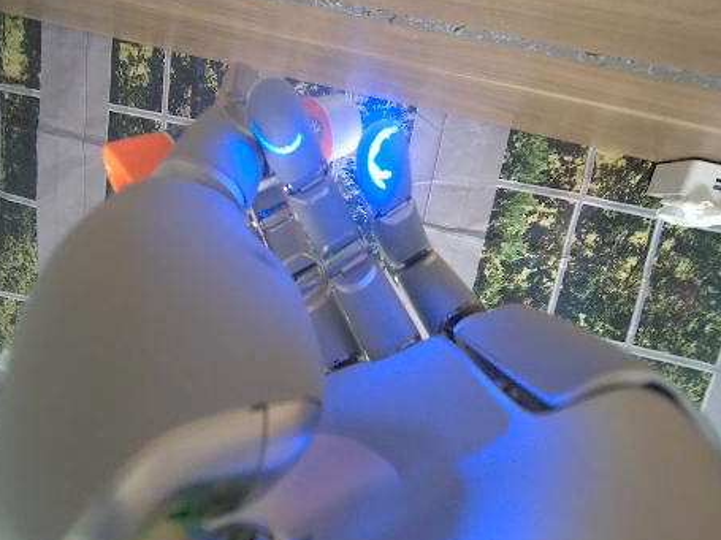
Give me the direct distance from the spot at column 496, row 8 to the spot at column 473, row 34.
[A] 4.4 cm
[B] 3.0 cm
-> A
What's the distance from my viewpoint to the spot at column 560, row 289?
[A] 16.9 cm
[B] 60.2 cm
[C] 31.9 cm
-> B
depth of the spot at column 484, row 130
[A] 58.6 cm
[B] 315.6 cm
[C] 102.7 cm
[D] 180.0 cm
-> A
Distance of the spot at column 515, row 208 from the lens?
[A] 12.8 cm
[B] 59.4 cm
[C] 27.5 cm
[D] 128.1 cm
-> B
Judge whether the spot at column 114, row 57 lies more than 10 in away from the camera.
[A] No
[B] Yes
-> B
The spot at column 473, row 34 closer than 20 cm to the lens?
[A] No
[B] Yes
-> A
